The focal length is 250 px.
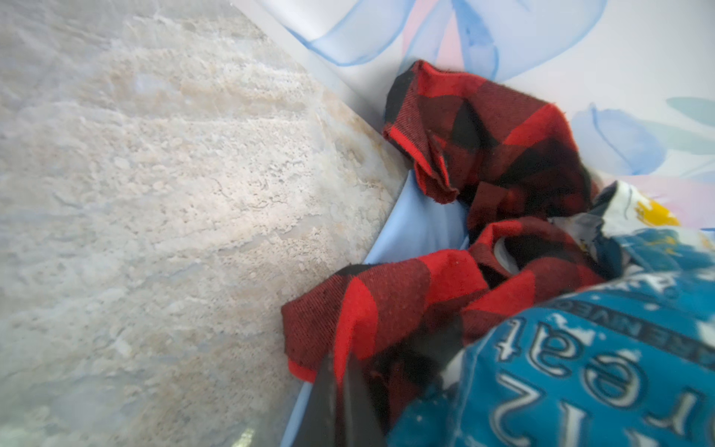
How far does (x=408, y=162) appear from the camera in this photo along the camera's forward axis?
0.591 feet

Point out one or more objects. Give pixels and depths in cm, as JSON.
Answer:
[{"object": "cloth", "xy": [483, 147], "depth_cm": 17.6}]

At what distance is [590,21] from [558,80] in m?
0.029

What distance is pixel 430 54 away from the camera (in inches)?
5.78

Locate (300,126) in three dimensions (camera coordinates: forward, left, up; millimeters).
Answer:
(132, 21, 47)

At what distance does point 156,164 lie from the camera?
0.307 feet

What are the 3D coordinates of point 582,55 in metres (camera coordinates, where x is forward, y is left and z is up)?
(0.130, -0.125, 0.080)

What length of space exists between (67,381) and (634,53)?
0.262 metres

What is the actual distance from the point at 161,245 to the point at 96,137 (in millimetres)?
40

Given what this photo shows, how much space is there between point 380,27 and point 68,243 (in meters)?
0.164

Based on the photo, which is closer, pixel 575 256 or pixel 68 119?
pixel 68 119

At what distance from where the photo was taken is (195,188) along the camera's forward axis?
100mm

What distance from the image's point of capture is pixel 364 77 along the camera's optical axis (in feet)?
0.551

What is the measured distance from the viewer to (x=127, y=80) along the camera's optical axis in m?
0.092

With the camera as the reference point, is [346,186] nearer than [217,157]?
No

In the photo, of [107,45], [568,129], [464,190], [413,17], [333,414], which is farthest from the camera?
[464,190]

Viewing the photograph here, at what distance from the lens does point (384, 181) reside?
164 millimetres

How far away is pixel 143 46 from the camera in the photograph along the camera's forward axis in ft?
0.314
